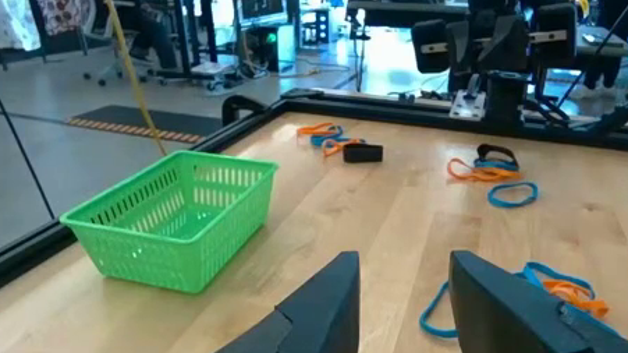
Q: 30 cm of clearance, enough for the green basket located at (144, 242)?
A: Yes.
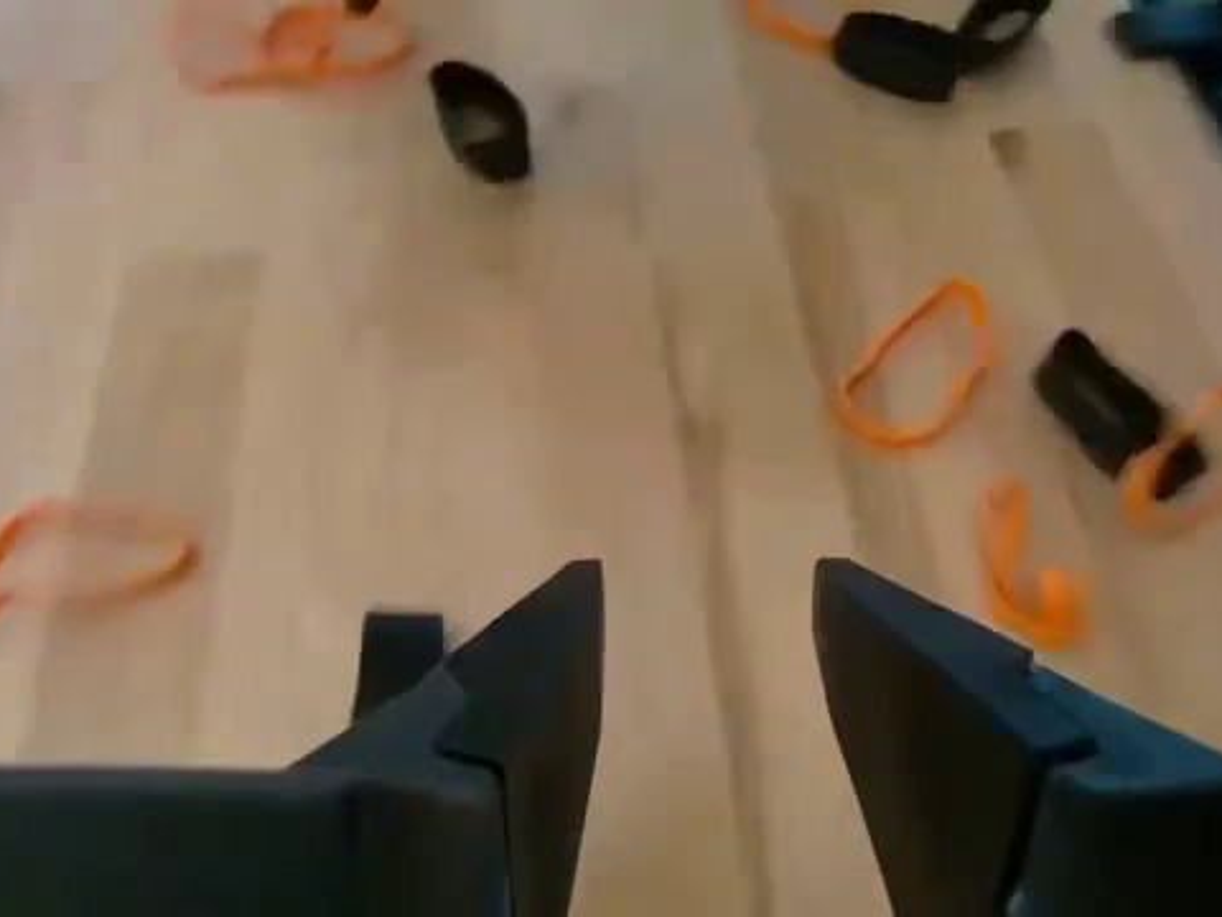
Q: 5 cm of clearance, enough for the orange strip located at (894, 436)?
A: Yes.
